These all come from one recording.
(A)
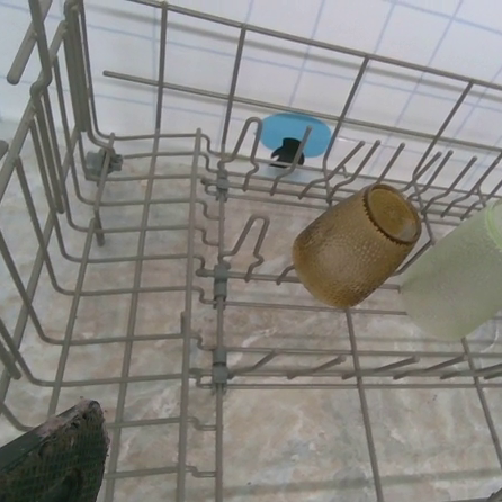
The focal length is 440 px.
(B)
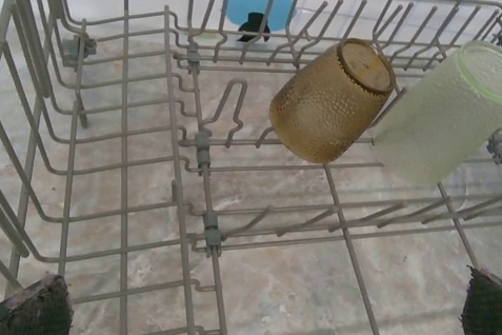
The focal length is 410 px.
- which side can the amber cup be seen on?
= right
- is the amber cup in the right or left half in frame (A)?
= right
